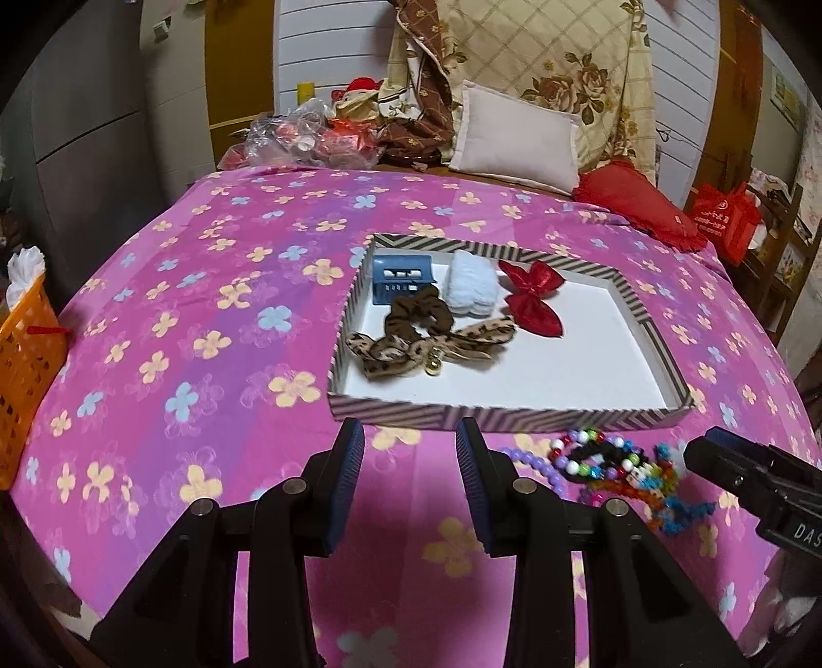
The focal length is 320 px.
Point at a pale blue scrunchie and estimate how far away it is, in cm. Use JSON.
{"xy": [473, 287], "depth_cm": 29.4}
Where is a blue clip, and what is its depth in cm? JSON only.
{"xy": [398, 285], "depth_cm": 30.4}
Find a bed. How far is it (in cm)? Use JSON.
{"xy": [216, 287], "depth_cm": 32.9}
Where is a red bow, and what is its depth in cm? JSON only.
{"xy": [531, 298], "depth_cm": 31.5}
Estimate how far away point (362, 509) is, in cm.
18.5
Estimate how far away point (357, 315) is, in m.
0.290
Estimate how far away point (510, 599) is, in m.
0.143
